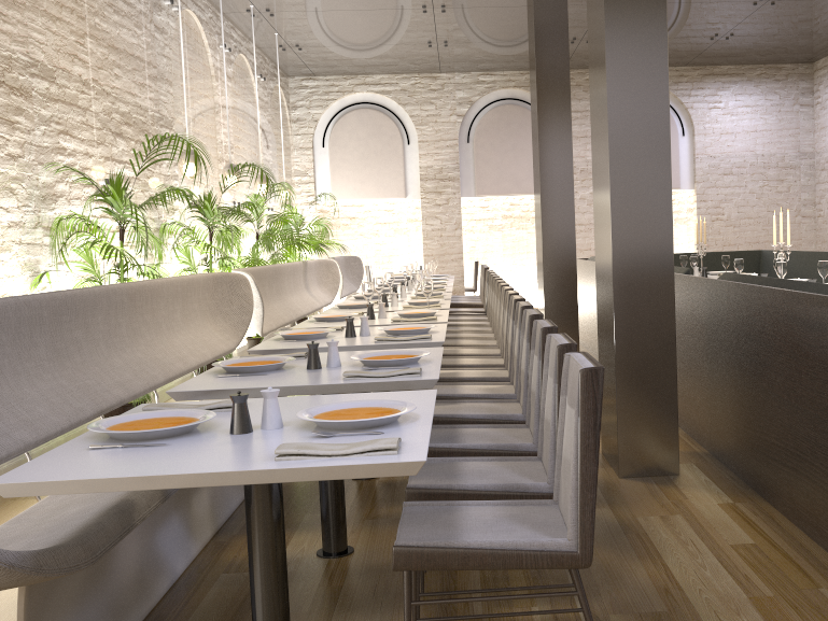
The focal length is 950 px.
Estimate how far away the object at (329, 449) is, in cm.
221.5
